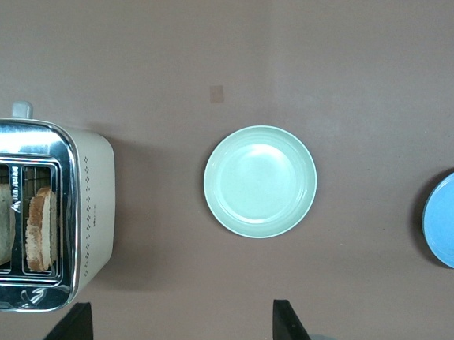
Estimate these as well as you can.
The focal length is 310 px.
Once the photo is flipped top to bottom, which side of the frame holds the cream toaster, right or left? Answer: Left
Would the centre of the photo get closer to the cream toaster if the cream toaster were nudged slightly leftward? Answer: No
